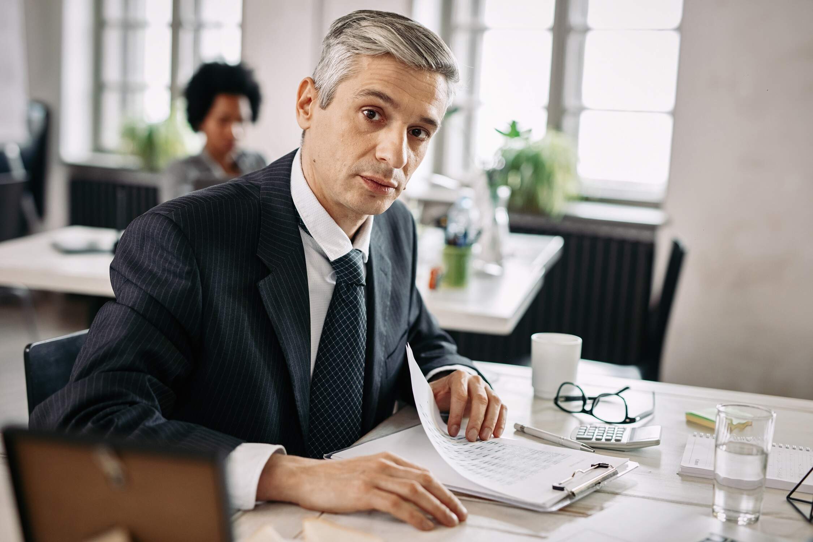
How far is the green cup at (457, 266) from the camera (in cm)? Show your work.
Edges: (457, 246), (457, 287)
Physical size parallel to the image plane ~ 15.2 cm
Size in pixels = 287 - 246 = 41 px
Focal length ~ 730 px
Depth = focal length * physical size / size in pixels = 730 * 15.2 / 41 = 270.6 cm
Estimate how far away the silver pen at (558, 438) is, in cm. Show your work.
Edges: (513, 425), (593, 451)
Physical size parallel to the image plane ~ 14.3 cm
Size in pixels = sqrt((593 - 513)**2 + (451 - 425)**2) = 84 px
Depth = focal length * physical size / size in pixels = 730 * 14.3 / 84 = 124.3 cm
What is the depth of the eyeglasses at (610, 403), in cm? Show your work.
Edges: (553, 399), (654, 407)
Physical size parallel to the image plane ~ 20.2 cm
Size in pixels = sqrt((654 - 553)**2 + (407 - 399)**2) = 101 px
Depth = focal length * physical size / size in pixels = 730 * 20.2 / 101 = 146.0 cm
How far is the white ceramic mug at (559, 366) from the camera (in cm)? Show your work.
Edges: (551, 333), (551, 399)
Physical size parallel to the image plane ~ 13.7 cm
Size in pixels = 399 - 333 = 66 px
Depth = focal length * physical size / size in pixels = 730 * 13.7 / 66 = 151.5 cm
